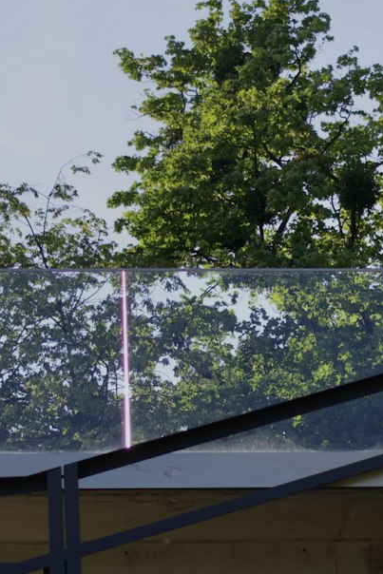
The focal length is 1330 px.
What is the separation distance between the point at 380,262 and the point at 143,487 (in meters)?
17.3

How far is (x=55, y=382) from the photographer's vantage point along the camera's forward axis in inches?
388

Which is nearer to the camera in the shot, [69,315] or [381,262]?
[69,315]

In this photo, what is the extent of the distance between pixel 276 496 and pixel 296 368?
3817 mm

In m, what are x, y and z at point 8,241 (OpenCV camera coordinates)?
(-3.98, -0.97, 29.19)

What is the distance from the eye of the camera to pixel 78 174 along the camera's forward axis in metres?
29.4

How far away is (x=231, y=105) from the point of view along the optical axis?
26.9 metres

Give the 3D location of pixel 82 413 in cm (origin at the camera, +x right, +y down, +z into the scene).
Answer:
(-81, 94, 983)

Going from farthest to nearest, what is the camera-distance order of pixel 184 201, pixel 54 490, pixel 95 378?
1. pixel 184 201
2. pixel 95 378
3. pixel 54 490

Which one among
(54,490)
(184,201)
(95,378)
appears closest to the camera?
(54,490)

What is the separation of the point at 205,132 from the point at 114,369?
55.8ft

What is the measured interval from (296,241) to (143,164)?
155 inches

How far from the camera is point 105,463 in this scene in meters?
6.14

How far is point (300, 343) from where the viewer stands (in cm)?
1021

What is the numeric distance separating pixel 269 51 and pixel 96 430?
19073 mm

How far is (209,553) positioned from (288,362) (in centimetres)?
179

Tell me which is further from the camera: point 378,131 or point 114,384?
point 378,131

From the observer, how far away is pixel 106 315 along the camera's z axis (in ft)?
33.0

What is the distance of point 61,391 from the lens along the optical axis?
9.84 m

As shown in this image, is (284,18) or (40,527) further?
(284,18)

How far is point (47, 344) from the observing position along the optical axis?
32.6 ft

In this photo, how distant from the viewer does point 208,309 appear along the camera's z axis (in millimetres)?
10154

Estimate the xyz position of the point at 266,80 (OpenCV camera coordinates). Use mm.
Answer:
(1555, -4264, 27667)
